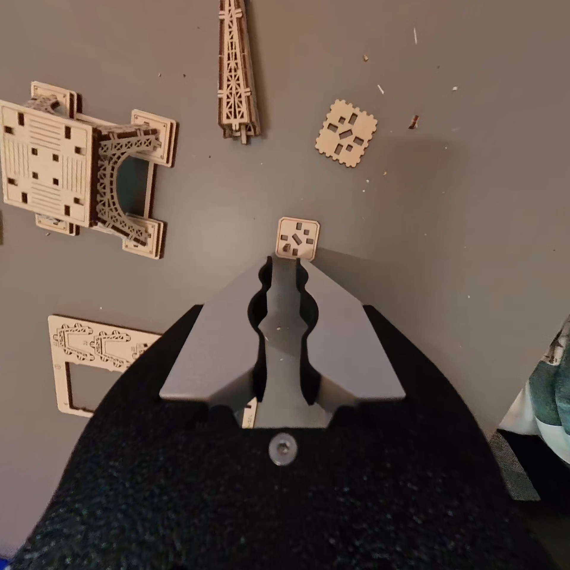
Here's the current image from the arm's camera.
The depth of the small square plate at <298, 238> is 15cm.
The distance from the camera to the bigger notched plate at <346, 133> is 14cm.
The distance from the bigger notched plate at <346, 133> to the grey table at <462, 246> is 10cm.
